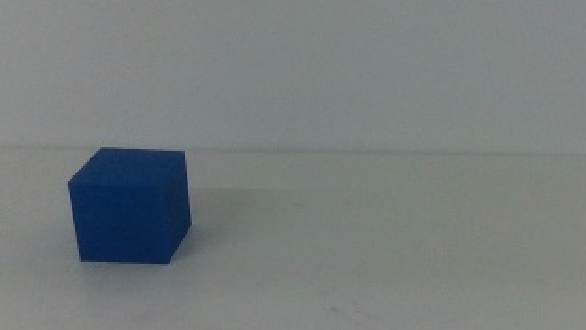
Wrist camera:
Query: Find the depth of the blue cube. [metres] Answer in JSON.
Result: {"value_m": 0.476}
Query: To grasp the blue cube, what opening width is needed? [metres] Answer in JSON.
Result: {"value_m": 0.069}
